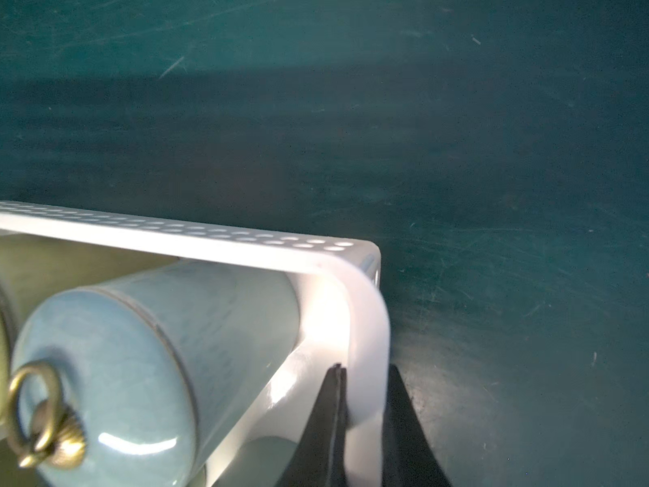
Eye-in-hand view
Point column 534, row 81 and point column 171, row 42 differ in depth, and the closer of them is point column 534, row 81.
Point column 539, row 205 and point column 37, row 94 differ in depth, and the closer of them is point column 539, row 205.
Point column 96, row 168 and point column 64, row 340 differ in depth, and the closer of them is point column 64, row 340.
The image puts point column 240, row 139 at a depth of 169 millimeters.
